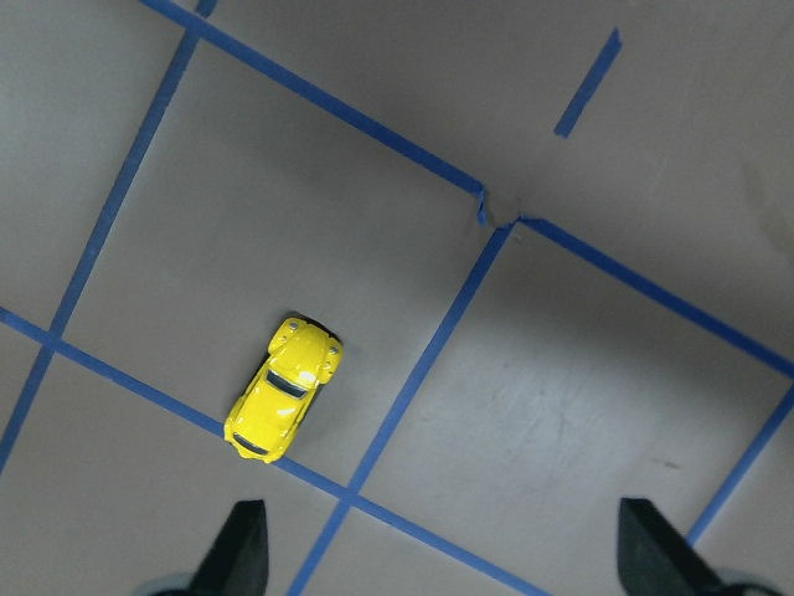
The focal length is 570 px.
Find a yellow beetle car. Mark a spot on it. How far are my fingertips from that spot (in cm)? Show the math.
Where the fingertips would meet: at (444, 506), depth ≈ 16.0 cm
Yellow beetle car: at (304, 354), depth ≈ 36.5 cm
Forward = object depth - fingertip depth = 36.5 - 16.0 = 20.5 cm
Right of the fingertips ≈ -7.4 cm
Down from the fingertips ≈ -2.2 cm
Total distance = √(forward² + right² + down²) = √(20.5² + (-7.4)² + (-2.2)²) = 21.9 cm
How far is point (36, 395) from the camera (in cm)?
39.5
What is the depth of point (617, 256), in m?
0.376
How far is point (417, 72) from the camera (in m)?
0.355
